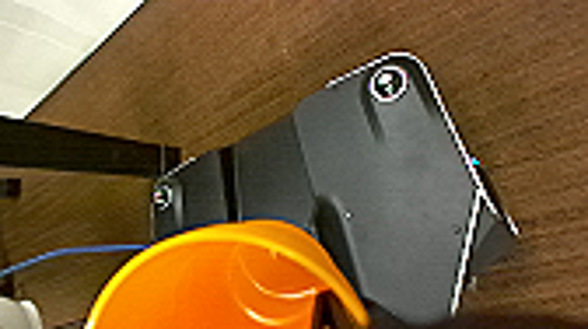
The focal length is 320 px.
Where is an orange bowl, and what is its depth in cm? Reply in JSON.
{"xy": [229, 274], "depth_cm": 15.4}
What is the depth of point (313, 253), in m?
0.119
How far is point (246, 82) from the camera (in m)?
0.876
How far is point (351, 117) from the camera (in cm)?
51.3
